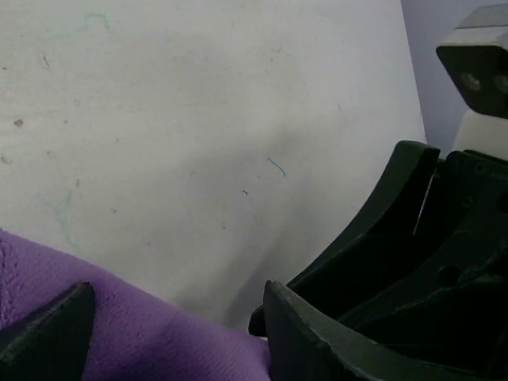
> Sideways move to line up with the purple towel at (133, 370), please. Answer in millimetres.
17 mm to the left
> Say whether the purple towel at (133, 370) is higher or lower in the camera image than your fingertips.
lower
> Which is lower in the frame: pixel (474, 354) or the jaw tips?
pixel (474, 354)
